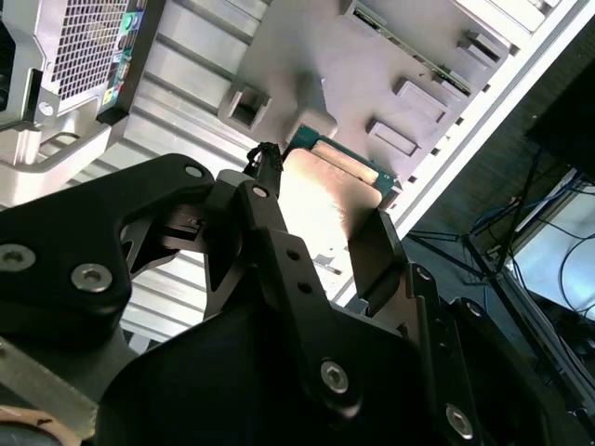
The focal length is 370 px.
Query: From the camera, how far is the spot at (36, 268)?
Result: 6.2 cm.
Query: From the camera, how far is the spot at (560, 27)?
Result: 34.4 cm.
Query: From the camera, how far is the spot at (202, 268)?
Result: 50.0 cm.
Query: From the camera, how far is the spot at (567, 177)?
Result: 106.8 cm.
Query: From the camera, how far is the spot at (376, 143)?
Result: 39.7 cm.
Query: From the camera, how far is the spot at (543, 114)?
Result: 120.4 cm.
